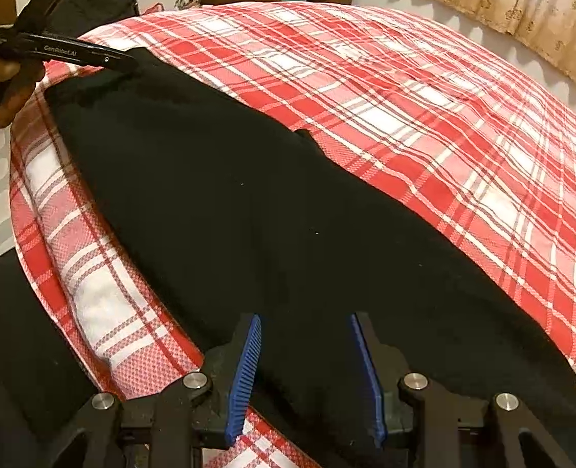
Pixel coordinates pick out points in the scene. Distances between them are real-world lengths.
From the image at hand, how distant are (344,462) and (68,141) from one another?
330 millimetres

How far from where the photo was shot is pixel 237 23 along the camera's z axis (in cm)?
44.4

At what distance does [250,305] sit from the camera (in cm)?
17.6

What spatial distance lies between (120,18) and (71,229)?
1816 mm

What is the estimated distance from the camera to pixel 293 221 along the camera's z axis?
212 mm

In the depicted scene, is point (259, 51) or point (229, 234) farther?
point (259, 51)

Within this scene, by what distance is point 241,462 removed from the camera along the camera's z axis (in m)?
0.131

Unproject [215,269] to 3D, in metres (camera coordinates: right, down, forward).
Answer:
(-0.044, 0.022, 0.187)

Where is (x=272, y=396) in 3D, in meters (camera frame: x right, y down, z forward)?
(-0.009, 0.085, 0.149)

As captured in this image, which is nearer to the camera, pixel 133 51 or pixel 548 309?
pixel 548 309

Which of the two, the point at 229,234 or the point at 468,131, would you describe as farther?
the point at 468,131

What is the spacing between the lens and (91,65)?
226 mm

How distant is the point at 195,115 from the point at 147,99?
5.7 cm

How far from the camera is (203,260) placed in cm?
19.0

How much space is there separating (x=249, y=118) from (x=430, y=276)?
0.195 metres

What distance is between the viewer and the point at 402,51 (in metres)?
0.535

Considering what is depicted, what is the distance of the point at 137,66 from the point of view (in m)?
0.282
